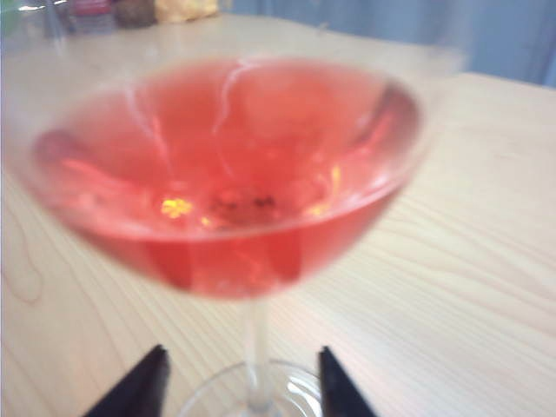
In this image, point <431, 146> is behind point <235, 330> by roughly 16.7 centimeters.
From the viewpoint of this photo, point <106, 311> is 20.9 centimeters away.
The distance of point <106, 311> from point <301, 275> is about 10.7 centimeters.
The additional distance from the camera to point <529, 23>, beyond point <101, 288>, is 122.6 centimeters.
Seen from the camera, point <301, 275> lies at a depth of 22.8 centimeters.
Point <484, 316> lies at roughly 20.2 centimeters from the camera.
